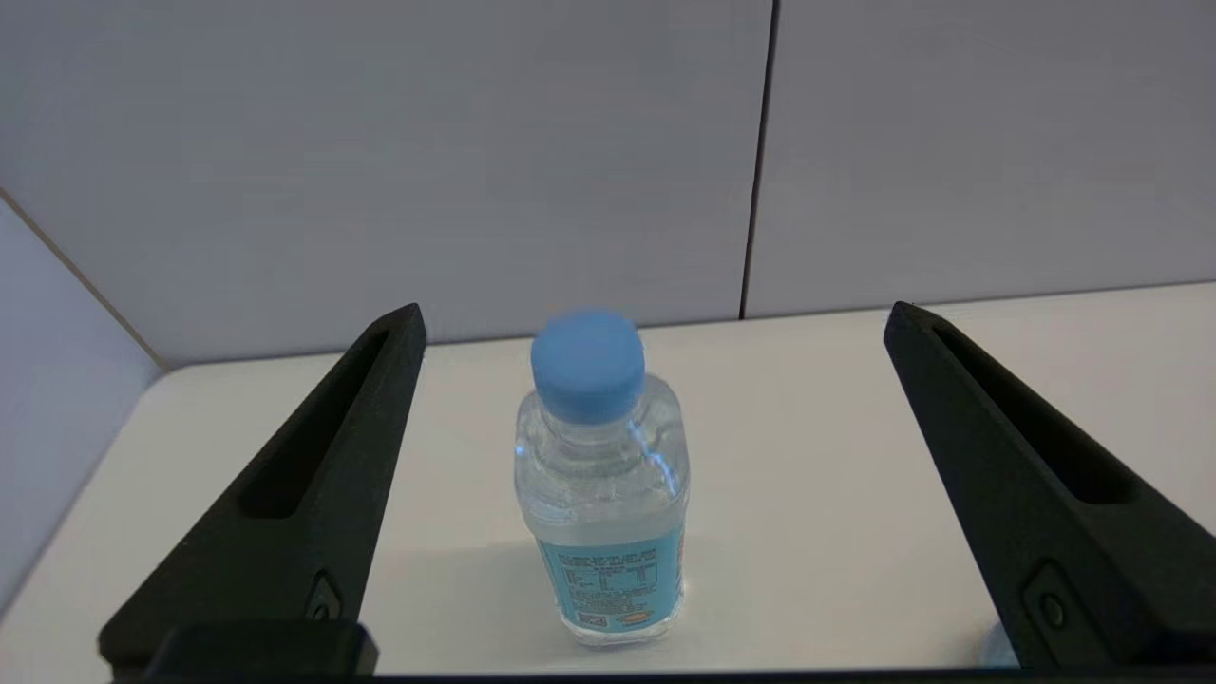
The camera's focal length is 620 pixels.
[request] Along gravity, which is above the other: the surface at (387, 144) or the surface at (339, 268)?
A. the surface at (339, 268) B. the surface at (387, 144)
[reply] B. the surface at (387, 144)
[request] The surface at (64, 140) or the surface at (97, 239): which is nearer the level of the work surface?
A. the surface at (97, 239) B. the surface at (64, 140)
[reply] A. the surface at (97, 239)
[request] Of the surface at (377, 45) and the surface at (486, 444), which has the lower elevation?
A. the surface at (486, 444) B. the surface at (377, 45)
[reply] A. the surface at (486, 444)
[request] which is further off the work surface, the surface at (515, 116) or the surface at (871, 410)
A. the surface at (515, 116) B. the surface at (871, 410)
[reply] A. the surface at (515, 116)
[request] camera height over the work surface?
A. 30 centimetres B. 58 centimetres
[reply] A. 30 centimetres
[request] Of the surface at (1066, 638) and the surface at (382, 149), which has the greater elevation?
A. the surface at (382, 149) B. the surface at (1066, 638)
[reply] B. the surface at (1066, 638)
